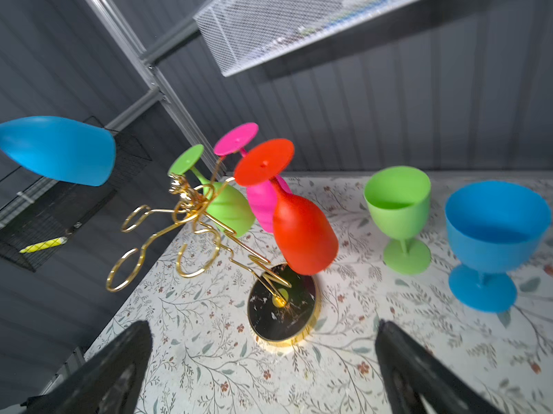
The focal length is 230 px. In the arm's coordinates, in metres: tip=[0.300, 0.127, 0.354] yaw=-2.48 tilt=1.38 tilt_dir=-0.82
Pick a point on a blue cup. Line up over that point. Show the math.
Blue cup: at (498, 216)
Going straight down, the gripper lands: below the image
Gap right in the image ≈ 0.225 m
Gap up in the image ≈ 0.167 m
Image right, in the arm's axes = (cos(yaw), sin(yaw)) = (cos(-2.48), sin(-2.48)) = (-0.789, -0.614)
Image up, in the arm's axes = (-sin(yaw), cos(yaw)) = (0.614, -0.789)
Move = gap right · image right + gap up · image up = 0.225 · (-0.789, -0.614) + 0.167 · (0.614, -0.789) = (-0.075, -0.270) m
Goal = tip + move = (0.300, 0.127) + (-0.075, -0.270) = (0.225, -0.143) m
Length of the move = √((-0.075)² + (-0.270)²) = 0.280 m
Lined up already (within 0.02 m)? 0.280 ≥ 0.02, so no
